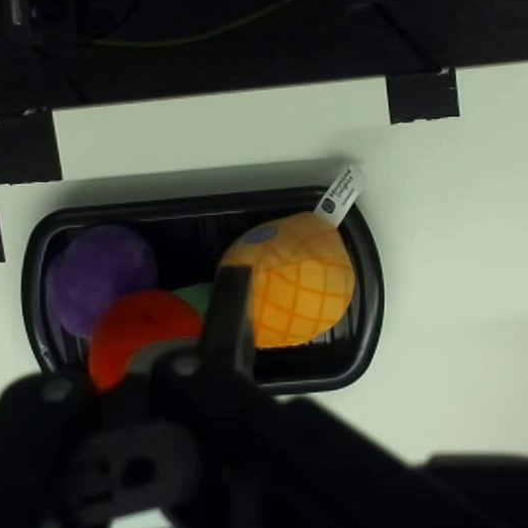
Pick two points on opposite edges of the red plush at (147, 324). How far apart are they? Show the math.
Physical size ≈ 7.1 cm
Edges: (88, 358), (188, 301)
Size in pixels = sqrt((188 - 88)^2 + (358 - 301)^2) = 115 px
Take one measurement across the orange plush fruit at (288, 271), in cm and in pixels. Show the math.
Physical size ≈ 8.1 cm
Edges: (265, 223), (320, 334)
Size in pixels = sqrt((320 - 265)^2 + (334 - 223)^2) = 124 px
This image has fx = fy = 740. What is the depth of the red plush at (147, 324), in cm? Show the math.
Depth = focal length * physical size / size in pixels = 740 * 7.1 / 115 = 45.7 cm
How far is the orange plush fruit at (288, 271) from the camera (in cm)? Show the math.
Depth = focal length * physical size / size in pixels = 740 * 8.1 / 124 = 48.3 cm
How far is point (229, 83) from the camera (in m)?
1.32
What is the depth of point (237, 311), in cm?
13.5
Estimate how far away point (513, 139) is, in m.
0.54
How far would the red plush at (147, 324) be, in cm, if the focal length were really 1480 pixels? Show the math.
Depth = focal length * physical size / size in pixels = 1480 * 7.1 / 115 = 91.4 cm
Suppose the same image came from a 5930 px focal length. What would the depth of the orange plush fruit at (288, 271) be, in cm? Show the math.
Depth = focal length * physical size / size in pixels = 5930 * 8.1 / 124 = 387.4 cm
